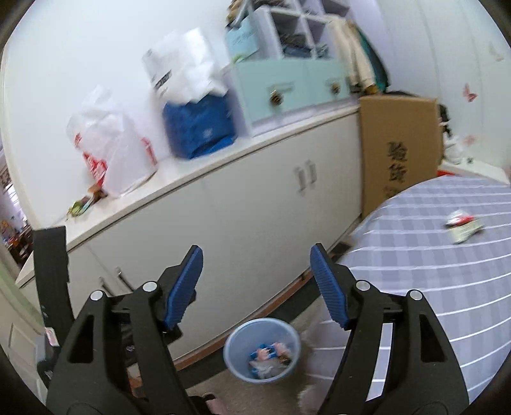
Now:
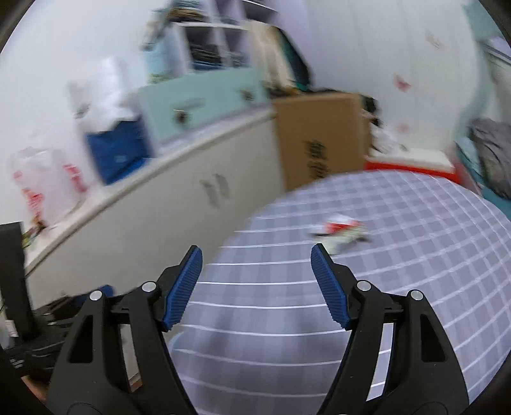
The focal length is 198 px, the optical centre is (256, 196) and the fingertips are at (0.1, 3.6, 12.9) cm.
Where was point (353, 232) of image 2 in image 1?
[472, 226]
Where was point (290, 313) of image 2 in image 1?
[444, 293]
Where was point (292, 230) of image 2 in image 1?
[426, 220]
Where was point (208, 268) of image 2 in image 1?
[358, 253]
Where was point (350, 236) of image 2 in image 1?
[472, 228]
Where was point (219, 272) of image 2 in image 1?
[372, 257]
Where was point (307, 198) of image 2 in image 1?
[426, 192]
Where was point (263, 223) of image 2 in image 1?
[397, 212]
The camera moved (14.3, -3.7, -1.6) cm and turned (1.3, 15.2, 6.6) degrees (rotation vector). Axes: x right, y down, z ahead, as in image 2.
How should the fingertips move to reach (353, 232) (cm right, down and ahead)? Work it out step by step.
Match in image 1: (472, 226)
Lens distortion: too large to triangulate
Depth ≈ 24.9 cm
Right of the camera ≈ 13.4 cm
Down from the camera ≈ 5.0 cm
From the fingertips = (right, down, depth) − fingertips = (13.4, 5.0, 24.9) − (0.1, 3.6, 12.9) = (13.3, 1.4, 12.0) cm
Would the fingertips close on that exact spot? no
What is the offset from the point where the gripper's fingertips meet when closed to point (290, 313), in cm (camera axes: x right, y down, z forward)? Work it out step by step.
Match in image 1: (444, 293)
Lens distortion: too large to triangulate
Depth ≈ 18.2 cm
Right of the camera ≈ 3.6 cm
Down from the camera ≈ 12.4 cm
From the fingertips = (right, down, depth) − fingertips = (3.6, 12.4, 18.2) − (0.1, 3.6, 12.9) = (3.5, 8.8, 5.3) cm
Would the fingertips close on that exact spot? no
